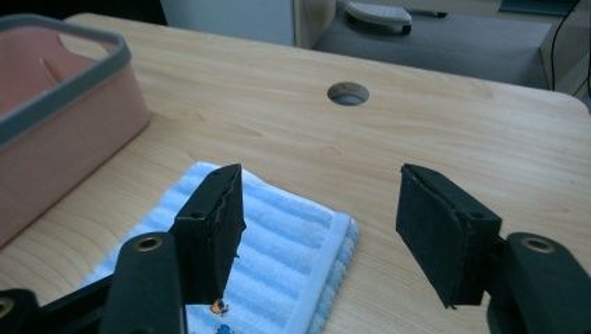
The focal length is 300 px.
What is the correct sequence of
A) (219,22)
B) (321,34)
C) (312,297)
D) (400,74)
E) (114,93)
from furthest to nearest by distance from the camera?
(321,34) > (219,22) > (400,74) > (114,93) > (312,297)

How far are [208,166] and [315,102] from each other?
0.503ft

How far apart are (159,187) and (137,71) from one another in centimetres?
22.6

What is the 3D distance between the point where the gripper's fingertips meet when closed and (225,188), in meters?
0.040

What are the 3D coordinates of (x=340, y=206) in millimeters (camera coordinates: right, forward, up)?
(38, 251, -33)

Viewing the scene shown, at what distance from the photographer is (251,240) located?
0.218m

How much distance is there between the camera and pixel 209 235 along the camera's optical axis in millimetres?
70

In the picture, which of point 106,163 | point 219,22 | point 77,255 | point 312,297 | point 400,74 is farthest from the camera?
point 219,22

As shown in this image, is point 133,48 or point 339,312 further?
point 133,48

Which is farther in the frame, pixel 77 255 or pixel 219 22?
pixel 219 22

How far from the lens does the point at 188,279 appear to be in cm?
7.1

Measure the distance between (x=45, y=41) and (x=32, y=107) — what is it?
18.9 cm

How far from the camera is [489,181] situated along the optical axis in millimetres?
262

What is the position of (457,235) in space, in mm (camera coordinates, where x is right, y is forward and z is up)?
(37, 69, -16)

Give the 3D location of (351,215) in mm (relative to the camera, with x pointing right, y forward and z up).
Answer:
(46, 245, -39)

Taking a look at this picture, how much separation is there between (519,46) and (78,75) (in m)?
1.919

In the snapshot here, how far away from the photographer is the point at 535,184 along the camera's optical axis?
0.848 feet

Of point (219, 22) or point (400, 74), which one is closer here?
point (400, 74)

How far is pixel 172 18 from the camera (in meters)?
1.598

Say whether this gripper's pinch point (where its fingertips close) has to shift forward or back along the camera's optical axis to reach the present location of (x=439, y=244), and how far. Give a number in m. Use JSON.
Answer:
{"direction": "back", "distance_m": 0.036}

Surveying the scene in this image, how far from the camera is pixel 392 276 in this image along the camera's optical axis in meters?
0.211

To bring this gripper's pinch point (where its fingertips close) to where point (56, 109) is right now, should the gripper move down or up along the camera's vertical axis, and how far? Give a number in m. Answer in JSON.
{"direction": "up", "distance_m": 0.051}

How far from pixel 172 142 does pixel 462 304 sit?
0.980ft

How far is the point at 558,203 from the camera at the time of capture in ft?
0.801

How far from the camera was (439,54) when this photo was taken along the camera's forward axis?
1506mm

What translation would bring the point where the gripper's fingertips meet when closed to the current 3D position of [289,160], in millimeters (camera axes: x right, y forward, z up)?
(-14, 176, 12)

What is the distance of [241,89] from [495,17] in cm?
115.2
